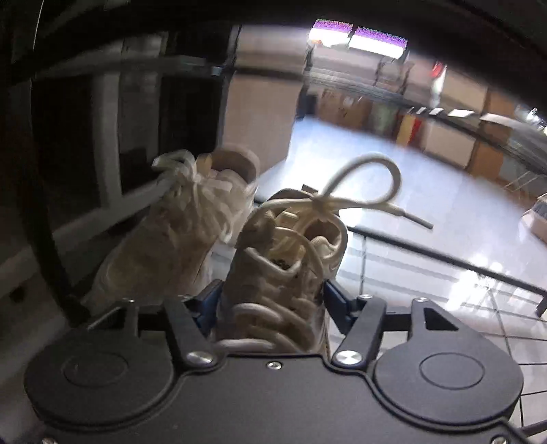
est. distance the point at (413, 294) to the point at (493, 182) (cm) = 234.0
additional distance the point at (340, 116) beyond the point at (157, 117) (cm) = 192.6
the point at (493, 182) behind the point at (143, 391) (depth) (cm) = 167.4
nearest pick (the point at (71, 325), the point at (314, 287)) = point at (314, 287)
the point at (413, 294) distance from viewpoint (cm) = 35.0
